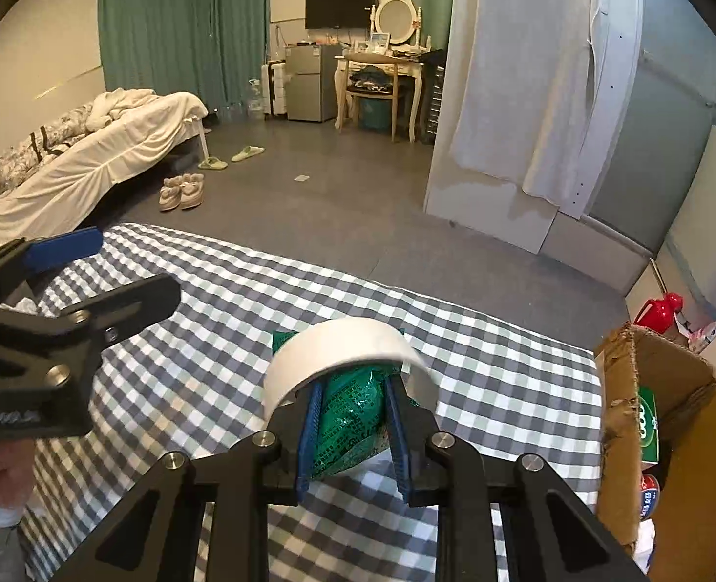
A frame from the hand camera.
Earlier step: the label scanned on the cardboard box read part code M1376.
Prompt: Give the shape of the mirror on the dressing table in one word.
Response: Oval

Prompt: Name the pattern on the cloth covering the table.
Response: Black and white checks

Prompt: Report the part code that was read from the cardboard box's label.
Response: M1376

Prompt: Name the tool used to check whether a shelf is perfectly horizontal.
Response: A spirit level

Prompt: Which sits closer to the camera, the checked tablecloth @ (236, 318) or the green printed packet @ (353, 416), in this frame?
Response: the green printed packet

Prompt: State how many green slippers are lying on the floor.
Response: Two

